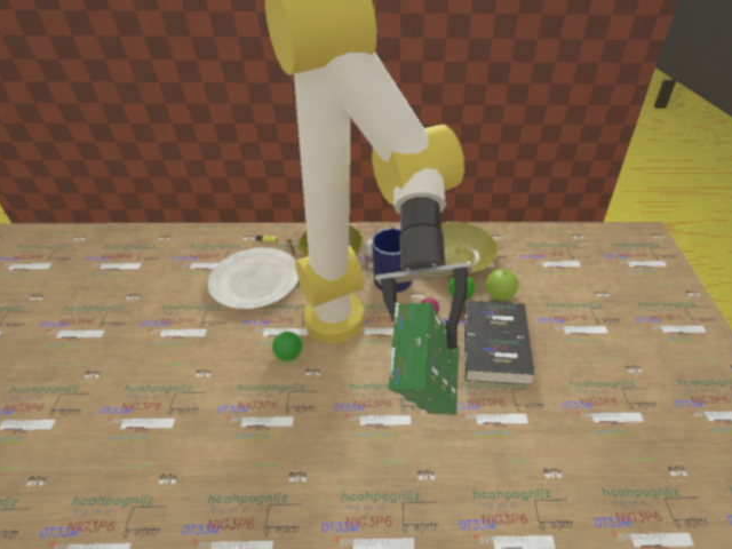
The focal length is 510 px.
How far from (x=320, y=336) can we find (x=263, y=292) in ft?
0.654

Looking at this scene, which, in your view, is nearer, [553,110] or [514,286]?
[514,286]

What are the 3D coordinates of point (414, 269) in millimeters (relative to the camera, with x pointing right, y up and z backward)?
(63, 7, -662)

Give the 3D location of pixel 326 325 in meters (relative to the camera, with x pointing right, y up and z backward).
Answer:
(-0.076, -0.100, -1.014)

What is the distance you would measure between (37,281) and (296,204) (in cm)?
73.8

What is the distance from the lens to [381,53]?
4.409 ft

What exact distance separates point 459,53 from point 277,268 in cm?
73.5

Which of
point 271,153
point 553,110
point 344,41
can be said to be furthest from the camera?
point 271,153

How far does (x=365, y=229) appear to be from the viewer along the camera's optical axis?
1.293m

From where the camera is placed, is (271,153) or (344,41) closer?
(344,41)

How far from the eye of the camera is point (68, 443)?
0.896m

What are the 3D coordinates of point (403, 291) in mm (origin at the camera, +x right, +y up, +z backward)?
(82, -37, -1123)

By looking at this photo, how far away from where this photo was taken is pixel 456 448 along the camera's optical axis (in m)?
0.843

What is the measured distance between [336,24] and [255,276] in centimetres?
70.1

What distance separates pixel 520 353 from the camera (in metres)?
0.941

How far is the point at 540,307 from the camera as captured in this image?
106.9cm

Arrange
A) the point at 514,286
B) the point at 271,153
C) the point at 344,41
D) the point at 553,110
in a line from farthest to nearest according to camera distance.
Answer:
1. the point at 271,153
2. the point at 553,110
3. the point at 514,286
4. the point at 344,41

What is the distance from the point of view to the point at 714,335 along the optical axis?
988 mm

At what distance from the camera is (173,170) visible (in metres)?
1.621

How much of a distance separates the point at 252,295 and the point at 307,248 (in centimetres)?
17.1

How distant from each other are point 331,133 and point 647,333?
2.496 feet

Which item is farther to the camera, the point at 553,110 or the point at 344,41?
the point at 553,110

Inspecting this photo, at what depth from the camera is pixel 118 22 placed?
1.335 m
